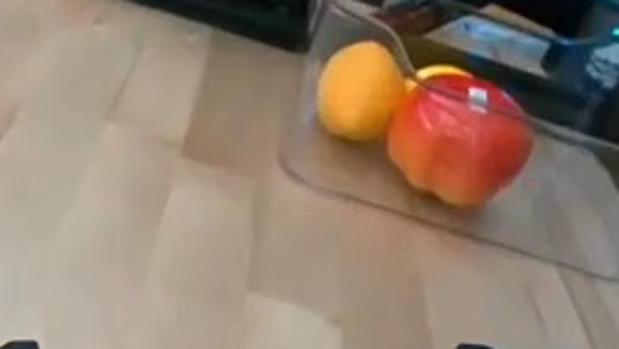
> what is the distance from camera to the surface at (429, 96) minus the distance to the surface at (259, 296)
[centimeters]
12.0 cm
> what is the distance from camera to the surface at (338, 224) minus the distance to the surface at (63, 196)
[centimeters]
7.2 cm
> what is the distance from camera to the surface at (5, 105) minus the distance to the surface at (31, 208)
[centimeters]
6.7 cm
> What is the distance between the camera and the surface at (529, 143)? [centimeters]
47.4 cm
> Give an estimate of the distance between the surface at (338, 224) and the surface at (259, 296). [centimeters]
9.4 cm
